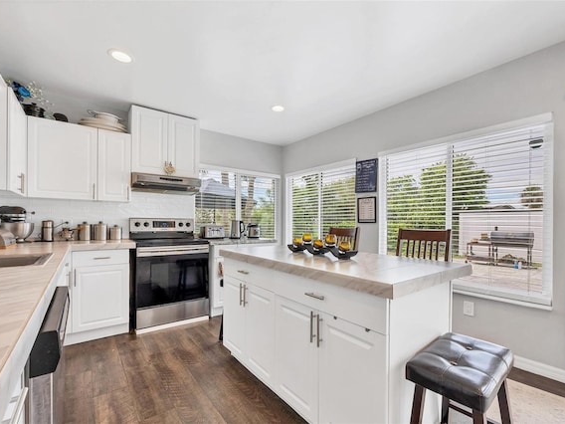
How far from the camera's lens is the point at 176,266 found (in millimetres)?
3263

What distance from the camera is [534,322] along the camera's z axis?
7.12 feet

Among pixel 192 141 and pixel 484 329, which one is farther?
pixel 192 141

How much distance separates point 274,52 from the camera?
89.6 inches

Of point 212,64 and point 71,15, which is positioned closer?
point 71,15

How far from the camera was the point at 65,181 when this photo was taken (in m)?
2.93

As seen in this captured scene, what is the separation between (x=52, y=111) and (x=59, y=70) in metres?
0.74

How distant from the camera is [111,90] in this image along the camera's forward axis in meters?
2.97

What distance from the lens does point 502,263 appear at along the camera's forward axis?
7.84 ft

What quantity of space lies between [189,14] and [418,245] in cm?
236

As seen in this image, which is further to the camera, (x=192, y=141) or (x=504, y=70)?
(x=192, y=141)

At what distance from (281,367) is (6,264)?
194 cm

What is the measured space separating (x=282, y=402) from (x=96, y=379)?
4.72 ft

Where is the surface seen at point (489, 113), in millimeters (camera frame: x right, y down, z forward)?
(1870, -883, 2474)

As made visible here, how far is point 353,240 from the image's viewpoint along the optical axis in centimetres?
271

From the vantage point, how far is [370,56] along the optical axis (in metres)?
2.30

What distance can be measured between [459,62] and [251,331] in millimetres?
2803

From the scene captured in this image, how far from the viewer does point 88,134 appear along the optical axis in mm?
3041

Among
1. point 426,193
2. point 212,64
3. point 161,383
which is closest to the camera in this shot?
point 161,383

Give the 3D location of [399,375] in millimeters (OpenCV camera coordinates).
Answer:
(515, 721, 1216)

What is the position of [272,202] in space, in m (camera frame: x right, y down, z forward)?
(-0.19, -0.17, 5.04)

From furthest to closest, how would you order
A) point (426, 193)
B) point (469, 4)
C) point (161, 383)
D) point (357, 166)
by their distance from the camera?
point (357, 166) → point (426, 193) → point (161, 383) → point (469, 4)

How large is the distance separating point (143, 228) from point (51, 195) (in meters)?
0.99
